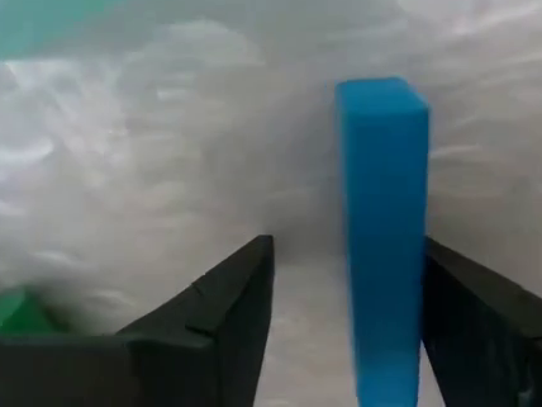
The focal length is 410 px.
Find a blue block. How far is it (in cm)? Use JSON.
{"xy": [383, 109], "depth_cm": 6.9}
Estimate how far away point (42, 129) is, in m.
0.097
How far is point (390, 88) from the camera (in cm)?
7.9
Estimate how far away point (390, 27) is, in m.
0.080
